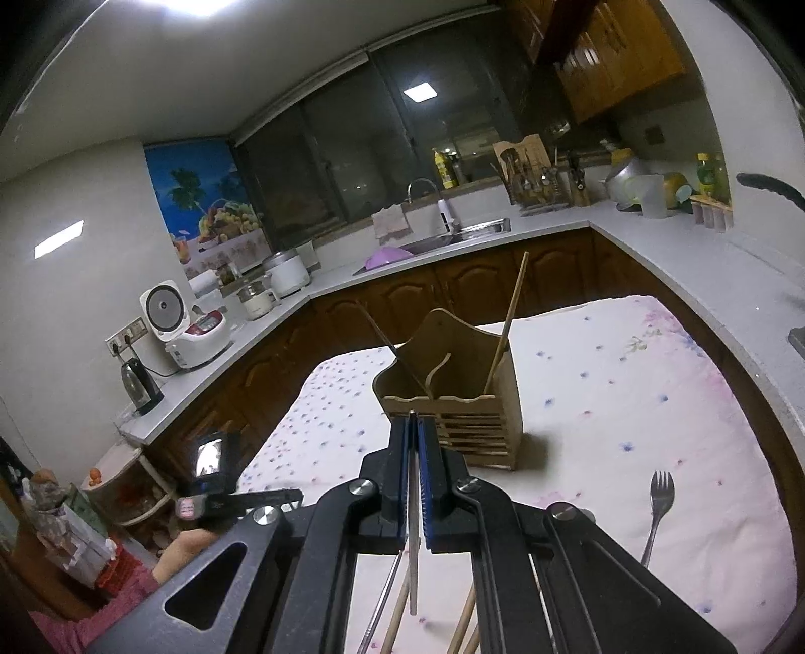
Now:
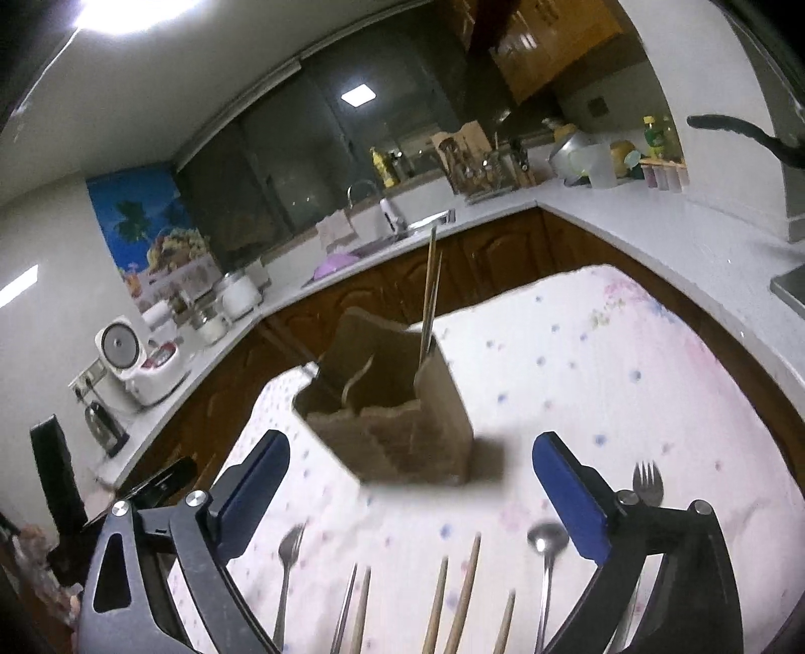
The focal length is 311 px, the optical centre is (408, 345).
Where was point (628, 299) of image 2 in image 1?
[664, 330]
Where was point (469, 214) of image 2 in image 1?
[523, 225]
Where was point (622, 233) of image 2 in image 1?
[666, 267]
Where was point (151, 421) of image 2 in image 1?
[188, 384]
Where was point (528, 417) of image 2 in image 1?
[570, 421]
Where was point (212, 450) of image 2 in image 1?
[246, 419]
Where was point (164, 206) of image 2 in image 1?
[219, 178]
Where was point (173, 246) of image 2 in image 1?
[225, 218]
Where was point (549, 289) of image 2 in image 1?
[597, 311]
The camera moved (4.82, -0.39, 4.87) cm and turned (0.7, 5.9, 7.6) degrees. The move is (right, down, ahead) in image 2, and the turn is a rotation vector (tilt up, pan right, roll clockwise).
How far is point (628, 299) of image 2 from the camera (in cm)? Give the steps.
In image 1: (664, 330)
Lens distortion: too large to triangulate
Depth by eye ≈ 38.5 cm
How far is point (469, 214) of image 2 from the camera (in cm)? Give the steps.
In image 1: (523, 225)
Lens distortion: too large to triangulate
Depth by eye ≈ 126.4 cm
